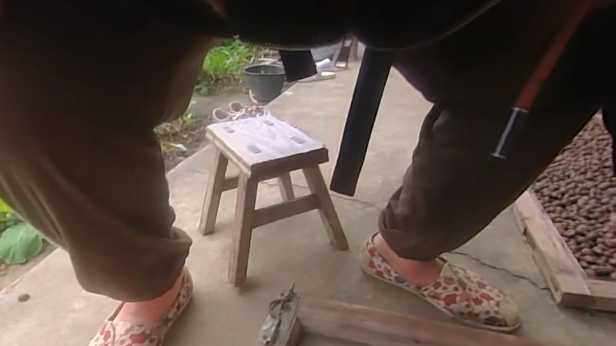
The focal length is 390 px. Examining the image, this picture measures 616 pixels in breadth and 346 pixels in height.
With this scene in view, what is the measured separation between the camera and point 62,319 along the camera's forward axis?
0.61 meters

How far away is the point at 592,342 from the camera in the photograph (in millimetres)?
578

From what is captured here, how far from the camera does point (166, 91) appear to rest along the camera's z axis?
1.234 feet

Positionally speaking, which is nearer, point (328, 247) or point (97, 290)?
point (97, 290)

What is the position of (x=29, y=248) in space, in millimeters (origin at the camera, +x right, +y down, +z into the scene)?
(-874, 237, 1216)

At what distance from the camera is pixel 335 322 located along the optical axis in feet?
1.83

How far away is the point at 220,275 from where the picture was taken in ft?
2.26

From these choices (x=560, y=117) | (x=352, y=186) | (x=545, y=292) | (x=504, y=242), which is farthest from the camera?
(x=504, y=242)

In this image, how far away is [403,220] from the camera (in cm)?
54.8

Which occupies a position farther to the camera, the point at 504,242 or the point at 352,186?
the point at 504,242

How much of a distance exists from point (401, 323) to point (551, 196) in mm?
546

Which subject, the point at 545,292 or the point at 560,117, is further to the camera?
the point at 545,292

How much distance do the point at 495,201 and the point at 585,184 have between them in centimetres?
62.2

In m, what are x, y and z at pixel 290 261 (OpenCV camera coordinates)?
(-0.032, 0.160, 0.705)

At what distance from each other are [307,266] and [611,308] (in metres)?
0.46

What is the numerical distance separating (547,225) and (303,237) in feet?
1.60

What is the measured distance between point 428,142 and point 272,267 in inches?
14.46

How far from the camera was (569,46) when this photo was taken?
0.40m

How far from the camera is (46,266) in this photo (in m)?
0.73

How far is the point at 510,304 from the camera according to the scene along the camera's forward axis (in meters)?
0.59

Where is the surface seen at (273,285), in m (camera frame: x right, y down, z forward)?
(-0.059, 0.190, 0.655)

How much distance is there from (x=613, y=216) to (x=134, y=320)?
2.794 feet

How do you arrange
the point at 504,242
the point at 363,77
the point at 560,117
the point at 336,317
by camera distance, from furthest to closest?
1. the point at 504,242
2. the point at 336,317
3. the point at 363,77
4. the point at 560,117
